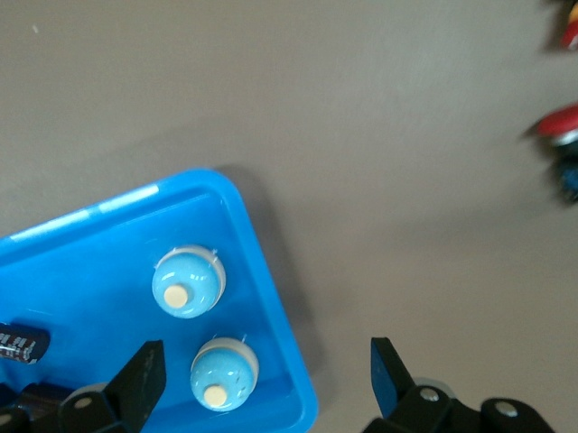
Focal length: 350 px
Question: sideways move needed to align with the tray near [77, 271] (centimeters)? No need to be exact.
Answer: Left by 19 cm

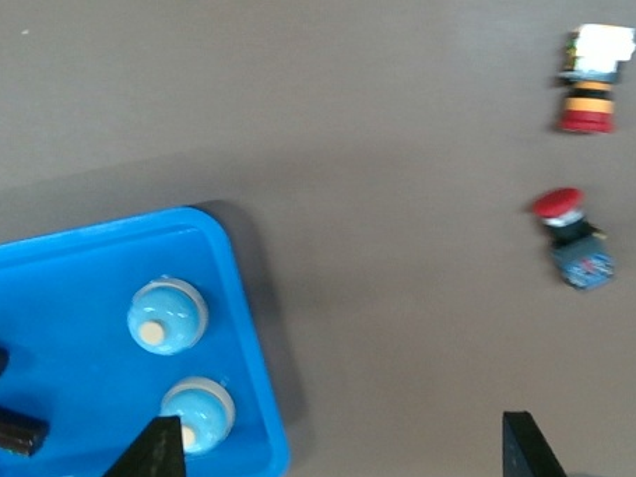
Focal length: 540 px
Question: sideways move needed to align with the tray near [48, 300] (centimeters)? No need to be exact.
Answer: Left by 28 cm

